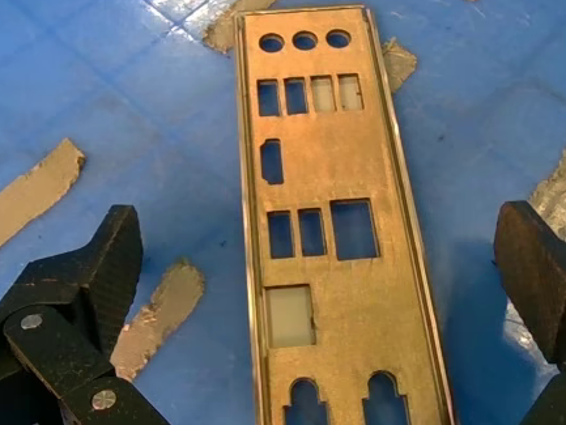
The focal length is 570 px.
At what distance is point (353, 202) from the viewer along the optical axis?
158 mm

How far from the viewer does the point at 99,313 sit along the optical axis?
0.402 feet

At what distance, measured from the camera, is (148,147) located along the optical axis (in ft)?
0.56

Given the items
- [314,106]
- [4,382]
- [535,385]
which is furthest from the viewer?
[314,106]

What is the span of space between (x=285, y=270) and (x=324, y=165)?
0.03 m

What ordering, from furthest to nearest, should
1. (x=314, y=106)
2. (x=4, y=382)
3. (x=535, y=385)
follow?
(x=314, y=106) > (x=535, y=385) > (x=4, y=382)

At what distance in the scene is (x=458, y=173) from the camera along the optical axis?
6.47 inches

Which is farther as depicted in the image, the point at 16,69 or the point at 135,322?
the point at 16,69

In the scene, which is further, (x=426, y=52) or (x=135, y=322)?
(x=426, y=52)

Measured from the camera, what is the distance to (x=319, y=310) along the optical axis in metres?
0.14

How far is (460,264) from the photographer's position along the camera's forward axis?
154 mm

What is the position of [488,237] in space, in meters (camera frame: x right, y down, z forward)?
(0.056, 0.007, 0.157)

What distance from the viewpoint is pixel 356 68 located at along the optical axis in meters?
0.17

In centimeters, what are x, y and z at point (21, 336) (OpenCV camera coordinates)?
(-4.6, 2.2, 10.0)

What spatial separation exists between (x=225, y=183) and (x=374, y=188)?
4.3 cm

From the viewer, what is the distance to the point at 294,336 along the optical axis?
0.14m

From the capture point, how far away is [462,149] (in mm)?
167

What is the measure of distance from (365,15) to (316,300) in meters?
0.10

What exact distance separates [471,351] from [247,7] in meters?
0.13

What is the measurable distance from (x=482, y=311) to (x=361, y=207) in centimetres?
4.2

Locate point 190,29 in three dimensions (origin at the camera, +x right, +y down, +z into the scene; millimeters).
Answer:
(-31, -62, 189)

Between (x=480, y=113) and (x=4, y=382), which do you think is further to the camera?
(x=480, y=113)

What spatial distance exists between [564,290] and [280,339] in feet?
0.22
